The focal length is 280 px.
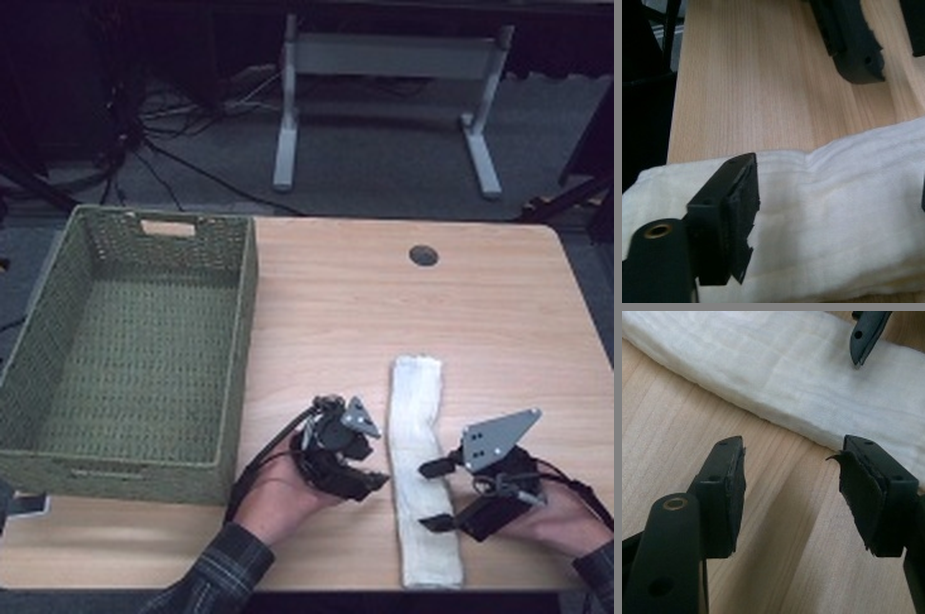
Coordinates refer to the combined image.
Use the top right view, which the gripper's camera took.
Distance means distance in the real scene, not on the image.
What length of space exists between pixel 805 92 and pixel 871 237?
92 millimetres

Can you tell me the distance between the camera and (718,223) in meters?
0.066

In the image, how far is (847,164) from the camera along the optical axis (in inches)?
4.52

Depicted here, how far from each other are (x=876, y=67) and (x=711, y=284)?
0.335ft

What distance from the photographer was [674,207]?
0.109m

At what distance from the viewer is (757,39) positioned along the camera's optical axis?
0.191 metres

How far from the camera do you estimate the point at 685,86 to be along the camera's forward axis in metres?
0.186

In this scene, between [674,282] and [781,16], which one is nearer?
[674,282]

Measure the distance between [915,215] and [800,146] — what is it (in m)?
0.069

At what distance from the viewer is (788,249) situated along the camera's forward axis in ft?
0.346

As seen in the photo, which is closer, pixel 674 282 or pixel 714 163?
pixel 674 282

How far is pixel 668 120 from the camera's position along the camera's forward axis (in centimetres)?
26.1

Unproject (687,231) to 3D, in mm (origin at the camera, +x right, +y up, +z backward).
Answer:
(-19, -18, -66)

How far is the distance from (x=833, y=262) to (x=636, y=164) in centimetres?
20.1

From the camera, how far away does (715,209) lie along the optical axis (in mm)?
65

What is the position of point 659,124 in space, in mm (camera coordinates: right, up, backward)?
(-99, 24, -260)

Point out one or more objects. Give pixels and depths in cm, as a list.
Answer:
- cloth (841,221): 10.3 cm
- towel (842,170): 11.4 cm

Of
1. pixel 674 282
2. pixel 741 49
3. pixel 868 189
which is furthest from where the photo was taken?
pixel 741 49
